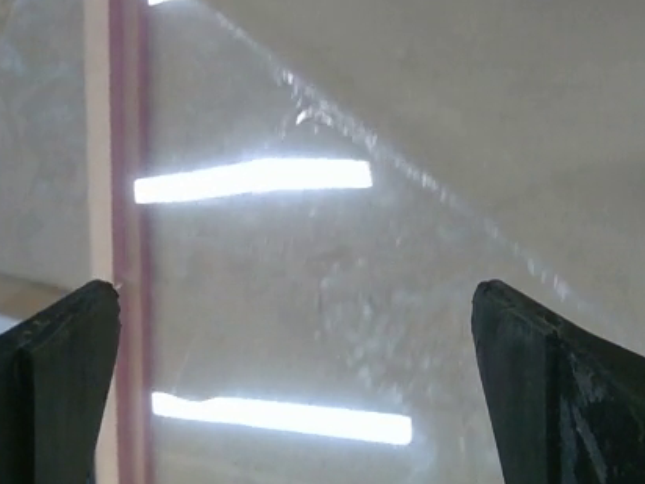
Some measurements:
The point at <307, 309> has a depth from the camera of 306 millimetres.
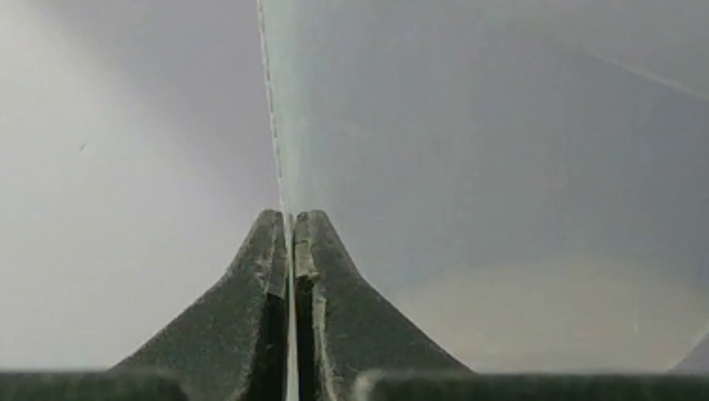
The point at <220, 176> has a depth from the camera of 787 millimetres.
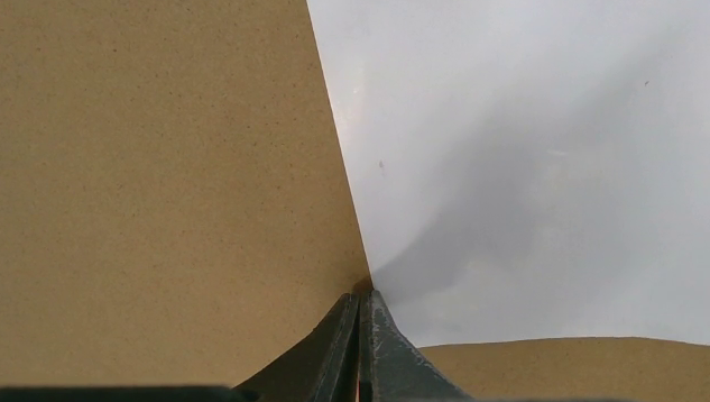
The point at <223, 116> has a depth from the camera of 131 millimetres.
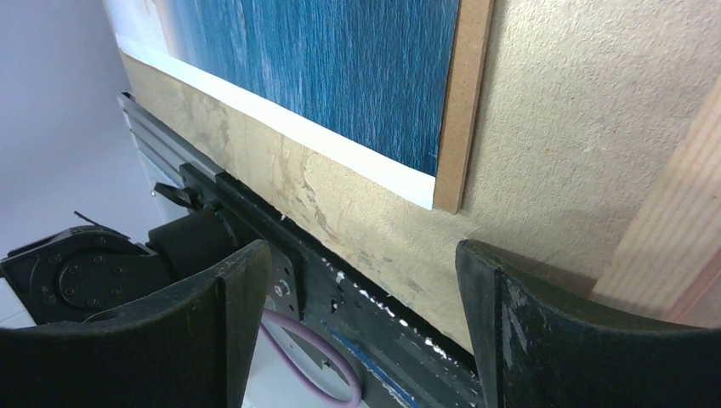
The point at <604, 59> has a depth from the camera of 92 millimetres.
